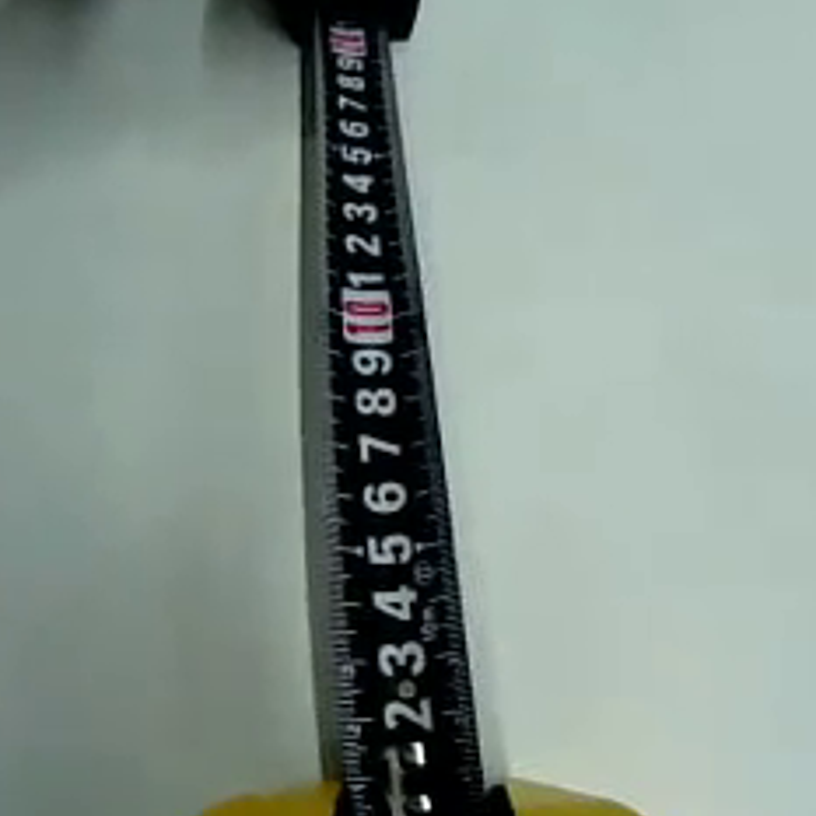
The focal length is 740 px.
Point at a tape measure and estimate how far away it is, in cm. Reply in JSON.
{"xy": [397, 670], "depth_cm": 12.2}
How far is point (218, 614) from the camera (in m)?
0.140
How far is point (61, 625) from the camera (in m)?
0.137
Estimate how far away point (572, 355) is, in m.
0.165
